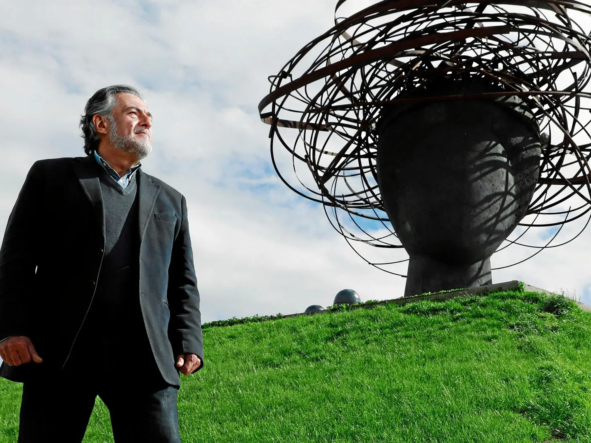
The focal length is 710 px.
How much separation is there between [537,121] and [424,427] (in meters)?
6.70

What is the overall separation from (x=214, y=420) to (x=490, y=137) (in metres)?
5.89

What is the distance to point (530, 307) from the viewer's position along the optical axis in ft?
29.1

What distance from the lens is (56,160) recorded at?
2.97m

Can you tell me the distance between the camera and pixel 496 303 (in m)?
9.10

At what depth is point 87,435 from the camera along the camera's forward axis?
656 cm

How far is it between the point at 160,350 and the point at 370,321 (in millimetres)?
6647

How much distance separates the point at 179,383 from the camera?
2835mm

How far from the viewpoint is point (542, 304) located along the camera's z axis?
9073 millimetres

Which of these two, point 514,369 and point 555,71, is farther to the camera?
point 555,71

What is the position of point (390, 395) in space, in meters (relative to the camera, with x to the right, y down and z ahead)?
(0.83, 1.53, 6.16)

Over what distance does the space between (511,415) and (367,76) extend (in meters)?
6.26

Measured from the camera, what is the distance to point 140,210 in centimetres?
294

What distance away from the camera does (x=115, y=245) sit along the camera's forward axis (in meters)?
2.84

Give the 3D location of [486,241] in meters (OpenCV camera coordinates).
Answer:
(2.78, 0.29, 10.19)

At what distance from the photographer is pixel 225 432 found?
5942 mm

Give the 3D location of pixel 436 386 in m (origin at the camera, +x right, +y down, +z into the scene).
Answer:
(1.27, 1.48, 6.27)

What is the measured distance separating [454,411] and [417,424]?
1.34 ft

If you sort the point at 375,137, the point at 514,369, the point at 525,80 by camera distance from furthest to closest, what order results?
1. the point at 375,137
2. the point at 525,80
3. the point at 514,369

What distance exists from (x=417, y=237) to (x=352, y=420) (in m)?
5.03

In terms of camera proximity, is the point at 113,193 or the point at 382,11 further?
the point at 382,11

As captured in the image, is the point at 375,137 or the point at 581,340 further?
the point at 375,137

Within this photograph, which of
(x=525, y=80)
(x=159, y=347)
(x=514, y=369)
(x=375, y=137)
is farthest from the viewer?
(x=375, y=137)
